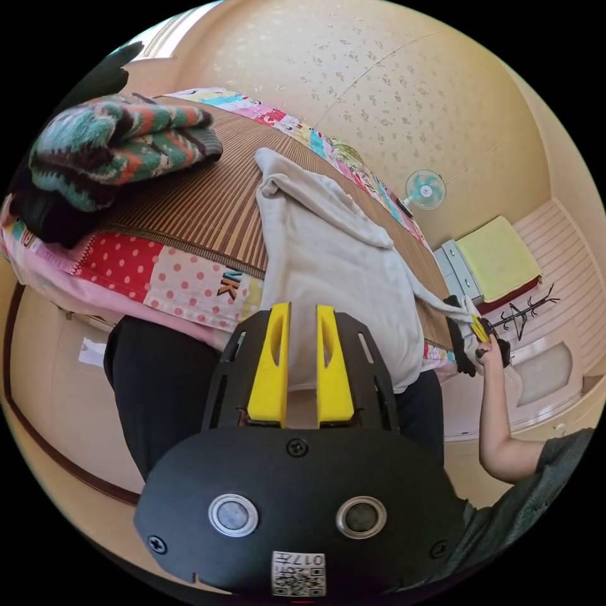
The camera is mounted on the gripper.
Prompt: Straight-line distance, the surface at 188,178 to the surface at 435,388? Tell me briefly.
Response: Somewhere around 83 centimetres.

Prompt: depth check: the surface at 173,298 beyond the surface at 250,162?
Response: no

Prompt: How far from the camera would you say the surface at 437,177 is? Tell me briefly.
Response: 109 centimetres or so.

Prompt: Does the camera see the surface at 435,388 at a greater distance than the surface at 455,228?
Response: no

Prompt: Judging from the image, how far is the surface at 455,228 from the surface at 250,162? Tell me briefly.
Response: Looks like 282 centimetres.

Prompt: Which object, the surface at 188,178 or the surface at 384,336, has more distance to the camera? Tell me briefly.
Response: The surface at 384,336, I'd say.

